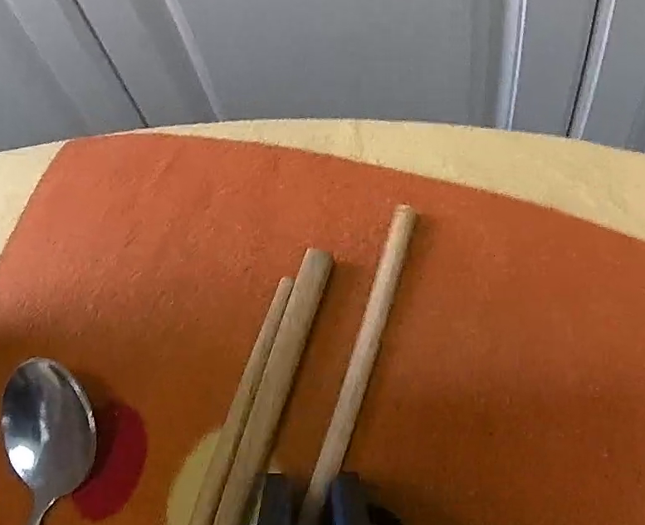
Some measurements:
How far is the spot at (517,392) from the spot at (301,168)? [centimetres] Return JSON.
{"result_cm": 10.2}
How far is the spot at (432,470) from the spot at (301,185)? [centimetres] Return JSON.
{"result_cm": 10.1}
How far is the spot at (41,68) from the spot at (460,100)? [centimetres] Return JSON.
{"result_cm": 43.0}
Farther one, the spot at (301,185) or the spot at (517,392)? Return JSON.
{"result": "spot at (301,185)"}
